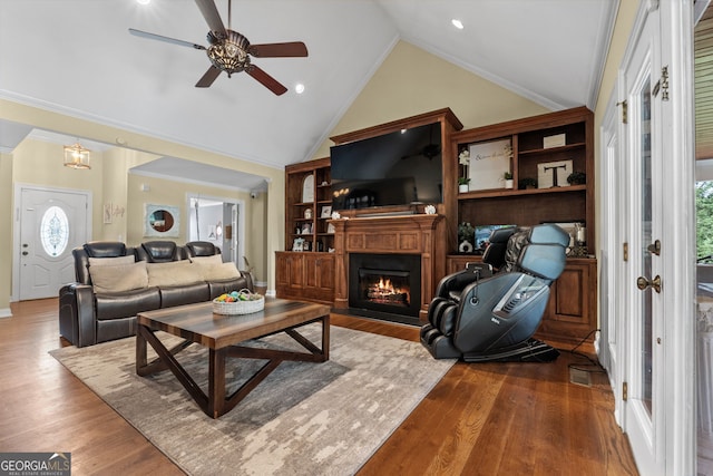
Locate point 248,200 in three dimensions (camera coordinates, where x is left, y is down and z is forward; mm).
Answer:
(2790, -983, 8008)

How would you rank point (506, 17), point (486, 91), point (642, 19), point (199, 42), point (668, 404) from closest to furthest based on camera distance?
point (668, 404) < point (642, 19) < point (506, 17) < point (199, 42) < point (486, 91)

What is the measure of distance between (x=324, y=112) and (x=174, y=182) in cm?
390

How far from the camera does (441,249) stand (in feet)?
13.0

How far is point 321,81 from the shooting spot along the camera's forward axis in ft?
16.2

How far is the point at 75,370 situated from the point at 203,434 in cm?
166

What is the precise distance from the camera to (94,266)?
11.5 ft

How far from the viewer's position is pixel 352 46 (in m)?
4.72

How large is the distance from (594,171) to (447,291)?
205cm

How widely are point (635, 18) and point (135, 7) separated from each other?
13.4 feet

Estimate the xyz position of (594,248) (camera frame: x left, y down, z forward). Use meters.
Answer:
(-2.52, 0.11, 3.28)

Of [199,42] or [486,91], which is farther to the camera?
[486,91]

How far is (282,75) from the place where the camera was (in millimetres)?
4480

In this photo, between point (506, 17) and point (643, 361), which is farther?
point (506, 17)

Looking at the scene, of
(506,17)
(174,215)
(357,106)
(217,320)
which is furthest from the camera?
(174,215)

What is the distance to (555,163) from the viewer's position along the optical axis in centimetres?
374

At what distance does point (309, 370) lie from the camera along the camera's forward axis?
2.49m

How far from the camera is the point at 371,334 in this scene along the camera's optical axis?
137 inches

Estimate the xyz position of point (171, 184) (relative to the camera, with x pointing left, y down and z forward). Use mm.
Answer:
(4126, -1189, 6863)

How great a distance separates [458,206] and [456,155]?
698mm

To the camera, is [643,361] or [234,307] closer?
[643,361]

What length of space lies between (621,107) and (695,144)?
106 centimetres

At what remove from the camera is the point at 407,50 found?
493cm
